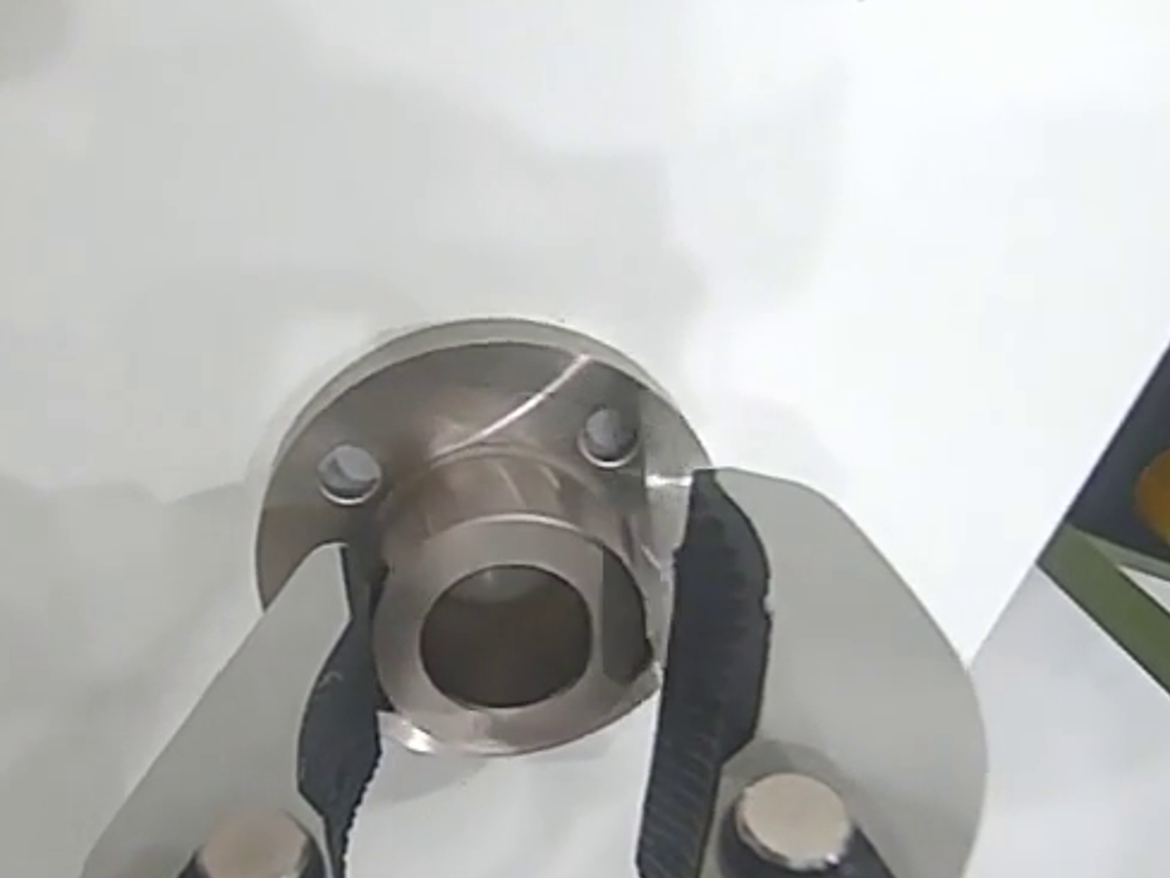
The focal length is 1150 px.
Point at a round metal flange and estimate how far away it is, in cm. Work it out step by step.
Pixel: (503, 474)
Opposite edges: (423, 748), (517, 323)
Span in the image = √((517 − 423)² + (748 − 323)²) = 435 px
True span ≈ 4.8 cm
Depth = focal length × true span / span in the image = 1150 × 4.8 / 435 = 12.7 cm
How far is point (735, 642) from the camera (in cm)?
10.2
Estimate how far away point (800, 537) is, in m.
0.11
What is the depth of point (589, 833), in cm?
16.6
